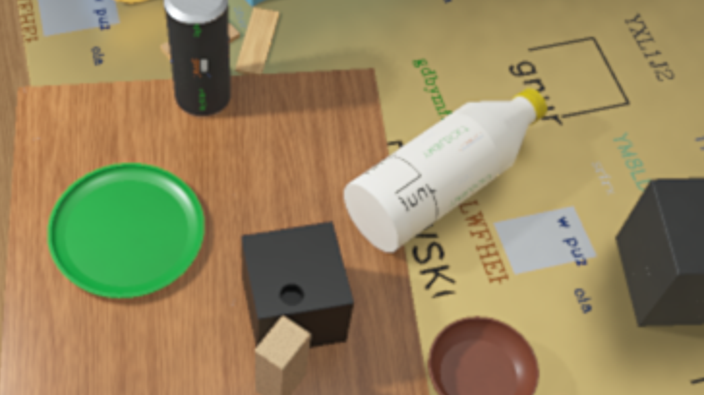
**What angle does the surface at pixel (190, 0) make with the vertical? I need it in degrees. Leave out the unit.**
90

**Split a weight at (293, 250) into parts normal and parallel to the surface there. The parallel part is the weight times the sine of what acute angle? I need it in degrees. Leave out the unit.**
0

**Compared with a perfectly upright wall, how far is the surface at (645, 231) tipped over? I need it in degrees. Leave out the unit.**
0

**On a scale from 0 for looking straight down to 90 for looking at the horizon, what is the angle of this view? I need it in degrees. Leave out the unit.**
33

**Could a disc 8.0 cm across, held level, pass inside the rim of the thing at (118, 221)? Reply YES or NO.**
YES

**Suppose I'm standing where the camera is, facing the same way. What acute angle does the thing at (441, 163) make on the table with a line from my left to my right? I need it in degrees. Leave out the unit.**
41

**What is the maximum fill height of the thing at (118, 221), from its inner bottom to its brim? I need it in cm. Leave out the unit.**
0.7

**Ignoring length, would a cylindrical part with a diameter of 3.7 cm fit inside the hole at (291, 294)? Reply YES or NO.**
NO

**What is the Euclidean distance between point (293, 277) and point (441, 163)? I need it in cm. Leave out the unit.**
16.5

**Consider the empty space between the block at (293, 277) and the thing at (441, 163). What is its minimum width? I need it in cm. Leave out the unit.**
4.3

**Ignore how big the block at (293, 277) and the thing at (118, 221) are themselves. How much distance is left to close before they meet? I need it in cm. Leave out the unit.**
4.1

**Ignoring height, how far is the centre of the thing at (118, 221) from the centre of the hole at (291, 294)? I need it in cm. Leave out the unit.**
16.7

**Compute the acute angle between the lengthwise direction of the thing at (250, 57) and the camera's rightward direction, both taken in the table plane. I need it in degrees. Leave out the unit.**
80

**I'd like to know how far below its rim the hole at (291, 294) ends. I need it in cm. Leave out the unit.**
1.4

